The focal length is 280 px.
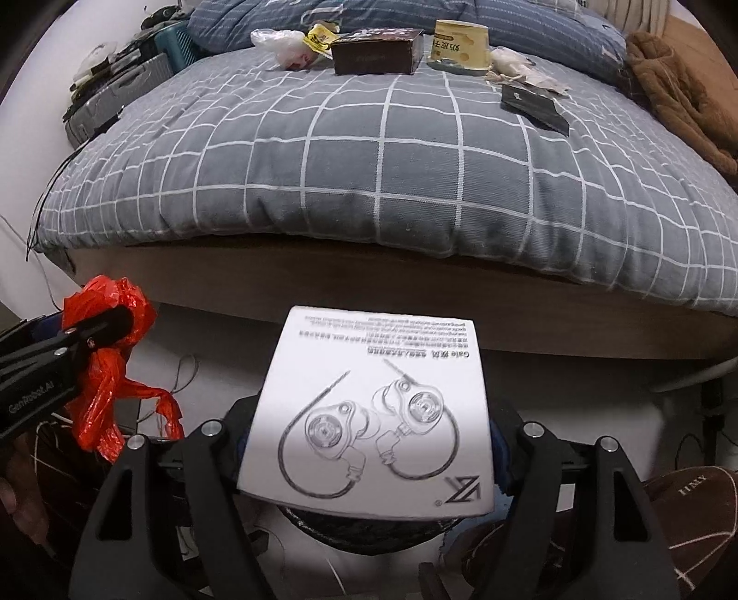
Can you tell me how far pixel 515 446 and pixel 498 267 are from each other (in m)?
0.171

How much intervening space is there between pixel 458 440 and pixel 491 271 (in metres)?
0.173

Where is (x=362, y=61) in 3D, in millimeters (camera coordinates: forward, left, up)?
(228, 15, 261)

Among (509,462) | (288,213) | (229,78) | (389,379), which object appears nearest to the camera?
(509,462)

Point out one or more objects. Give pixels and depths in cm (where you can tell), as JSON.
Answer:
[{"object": "yellow wrapper", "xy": [320, 36]}, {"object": "white earphone box", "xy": [373, 410], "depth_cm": 7.7}, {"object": "yellow cup", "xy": [461, 41]}, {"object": "dark box", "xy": [376, 50]}, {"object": "black pouch", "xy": [532, 104], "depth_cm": 17.9}]

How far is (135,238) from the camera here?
221 millimetres

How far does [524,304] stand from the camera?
9.90 inches

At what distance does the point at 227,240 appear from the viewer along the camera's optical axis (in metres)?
0.243

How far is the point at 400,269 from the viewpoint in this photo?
0.781 ft

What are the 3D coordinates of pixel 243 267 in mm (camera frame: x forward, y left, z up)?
(271, 137, 35)

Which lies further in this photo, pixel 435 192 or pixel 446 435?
pixel 435 192

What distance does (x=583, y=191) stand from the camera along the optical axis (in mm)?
145

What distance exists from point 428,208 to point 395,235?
0.093 feet

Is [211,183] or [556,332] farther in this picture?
[556,332]

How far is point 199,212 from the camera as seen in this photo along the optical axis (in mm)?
181

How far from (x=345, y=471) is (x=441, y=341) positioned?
0.052 m

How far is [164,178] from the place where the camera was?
18.0cm

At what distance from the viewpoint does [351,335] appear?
9.5cm
